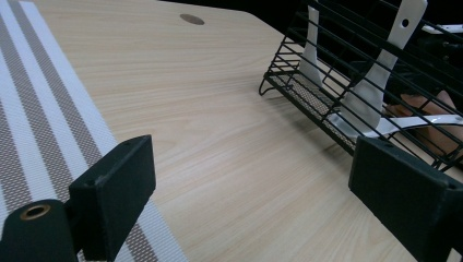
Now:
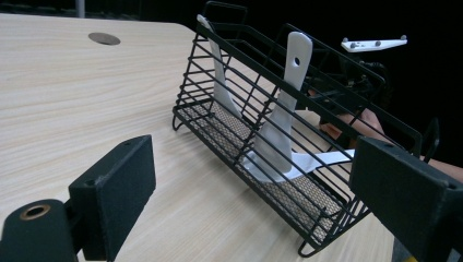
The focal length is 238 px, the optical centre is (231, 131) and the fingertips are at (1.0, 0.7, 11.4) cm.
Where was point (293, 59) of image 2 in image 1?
[401, 21]
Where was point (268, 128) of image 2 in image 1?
[362, 86]
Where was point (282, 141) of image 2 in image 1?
[375, 97]
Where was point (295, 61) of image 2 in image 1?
[402, 23]
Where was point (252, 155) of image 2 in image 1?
[341, 112]
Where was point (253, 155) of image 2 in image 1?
[343, 112]
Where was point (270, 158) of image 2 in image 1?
[361, 114]
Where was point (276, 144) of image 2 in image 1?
[369, 100]
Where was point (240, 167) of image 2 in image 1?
[328, 124]
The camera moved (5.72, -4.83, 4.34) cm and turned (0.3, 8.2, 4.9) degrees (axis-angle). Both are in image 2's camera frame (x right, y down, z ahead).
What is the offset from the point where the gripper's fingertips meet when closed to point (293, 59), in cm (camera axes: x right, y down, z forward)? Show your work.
In image 1: (401, 21)
Lens distortion: small
Corrected for the turn = (401, 21) rotated by (-0.3, -8.2, -4.9) degrees = (345, 20)
Disparity in x = 345 − 293 = 52 px
Pixels from centre = 345 − 231 = 114 px
Depth = (focal length × move right − pixels from centre × move ahead) ÷ disparity = (238 × 5.72 − 114 × 4.34) ÷ 52 = (1361.36 − 494.76) ÷ 52 = 866.6 ÷ 52 = 16.7 cm
Right of the camera = (x − centre x) × depth ÷ focal length = (293 − 231) × 16.7 ÷ 238 = 4.4 cm
Down from the camera = (y − centre y) × depth ÷ focal length = (59 − 131) × 16.7 ÷ 238 = -5.1 cm
From the fingertips = (right, down, depth) − fingertips = (4.4, -5.1, 16.7) − (1.0, 0.7, 11.4) = (3.4, -5.8, 5.3) cm
Between the fingers? no
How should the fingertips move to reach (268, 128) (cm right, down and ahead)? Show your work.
In image 1: (362, 86)
Lens distortion: small
Corrected for the turn = (362, 86) rotated by (-0.3, -8.2, -4.9) degrees = (317, 81)
Disparity in x = 317 − 268 = 49 px
Pixels from centre = 317 − 231 = 86 px
Depth = (focal length × move right − pixels from centre × move ahead) ÷ disparity = (238 × 5.72 − 86 × 4.34) ÷ 49 = (1361.36 − 373.24) ÷ 49 = 988.12 ÷ 49 = 20.2 cm
Right of the camera = (x − centre x) × depth ÷ focal length = (268 − 231) × 20.2 ÷ 238 = 3.1 cm
Down from the camera = (y − centre y) × depth ÷ focal length = (128 − 131) × 20.2 ÷ 238 = -0.3 cm
From the fingertips = (right, down, depth) − fingertips = (3.1, -0.3, 20.2) − (1.0, 0.7, 11.4) = (2.1, -1.0, 8.8) cm
Between the fingers? no
